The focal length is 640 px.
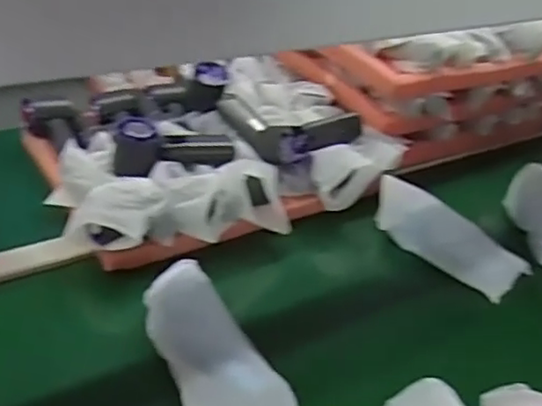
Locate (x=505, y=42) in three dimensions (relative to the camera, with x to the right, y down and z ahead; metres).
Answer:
(0.379, -0.260, 1.030)

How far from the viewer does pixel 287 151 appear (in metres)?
0.821

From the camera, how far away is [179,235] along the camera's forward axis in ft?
2.440

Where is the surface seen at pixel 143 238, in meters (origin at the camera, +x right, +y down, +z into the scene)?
(-0.145, 0.041, 0.728)

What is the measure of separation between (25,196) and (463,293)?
2.057 feet

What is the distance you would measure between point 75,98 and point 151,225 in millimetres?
360

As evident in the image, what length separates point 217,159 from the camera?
0.829 m

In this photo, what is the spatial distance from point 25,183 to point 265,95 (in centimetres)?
39.1

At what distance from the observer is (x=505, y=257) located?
79.6 centimetres

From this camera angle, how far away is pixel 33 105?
91.6 centimetres

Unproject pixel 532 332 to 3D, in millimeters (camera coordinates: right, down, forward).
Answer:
(304, 150, 739)

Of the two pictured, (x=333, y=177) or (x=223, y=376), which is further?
(x=333, y=177)

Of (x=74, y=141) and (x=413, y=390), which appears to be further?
(x=74, y=141)

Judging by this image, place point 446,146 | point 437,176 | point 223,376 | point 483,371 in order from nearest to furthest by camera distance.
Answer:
point 223,376
point 483,371
point 446,146
point 437,176

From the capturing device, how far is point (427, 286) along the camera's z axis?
79.8 centimetres

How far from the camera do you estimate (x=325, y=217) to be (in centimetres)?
88.8

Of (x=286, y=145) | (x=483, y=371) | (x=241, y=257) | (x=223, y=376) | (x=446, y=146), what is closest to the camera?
(x=223, y=376)

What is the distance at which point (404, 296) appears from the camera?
2.614ft

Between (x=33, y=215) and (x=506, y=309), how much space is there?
66.2 centimetres

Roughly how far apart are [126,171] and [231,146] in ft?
0.465

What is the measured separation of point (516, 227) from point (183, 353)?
527 mm

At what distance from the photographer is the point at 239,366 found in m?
0.590

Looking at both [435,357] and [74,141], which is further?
[74,141]
